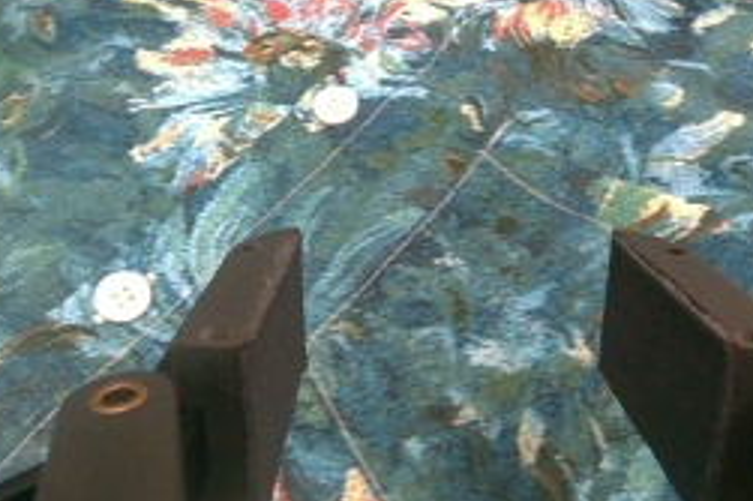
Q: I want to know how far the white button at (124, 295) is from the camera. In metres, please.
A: 0.16
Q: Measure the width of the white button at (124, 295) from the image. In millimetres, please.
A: 15
